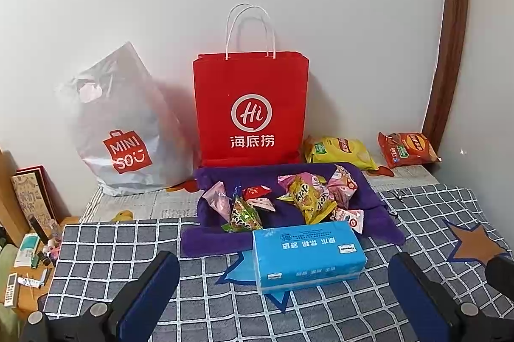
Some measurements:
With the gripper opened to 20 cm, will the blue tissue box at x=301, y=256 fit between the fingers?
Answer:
yes
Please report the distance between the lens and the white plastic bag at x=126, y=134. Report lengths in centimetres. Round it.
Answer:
44 cm
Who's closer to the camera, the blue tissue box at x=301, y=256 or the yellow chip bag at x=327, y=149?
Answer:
the blue tissue box
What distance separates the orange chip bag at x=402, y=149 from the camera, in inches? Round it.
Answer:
28 in
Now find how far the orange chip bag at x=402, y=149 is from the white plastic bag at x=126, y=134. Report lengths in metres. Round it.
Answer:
0.70 m
